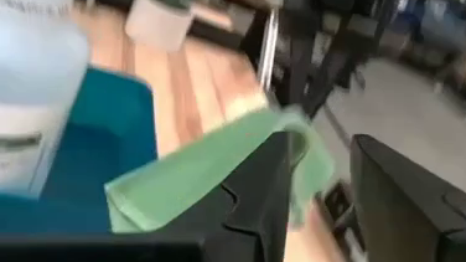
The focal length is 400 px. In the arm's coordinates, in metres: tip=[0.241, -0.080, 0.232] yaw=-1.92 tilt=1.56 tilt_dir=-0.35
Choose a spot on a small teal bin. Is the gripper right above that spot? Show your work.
Small teal bin: pixel (107, 147)
Where the gripper would land: below the image
Gap right in the image ≈ -0.104 m
Gap up in the image ≈ 0.275 m
Image right, in the arm's axes = (cos(yaw), sin(yaw)) = (cos(-1.92), sin(-1.92)) = (-0.342, -0.940)
Image up, in the arm's axes = (-sin(yaw), cos(yaw)) = (0.940, -0.342)
Move = gap right × image right + gap up × image up = -0.104 × (-0.342, -0.940) + 0.275 × (0.940, -0.342) = (0.294, 0.004) m
New position = tip + move = (0.241, -0.080) + (0.294, 0.004) = (0.535, -0.076) m
Distance to move = √(0.294² + 0.004²) = 0.294 m
Lined up (within 0.02 m)? 0.294 ≥ 0.02, so no
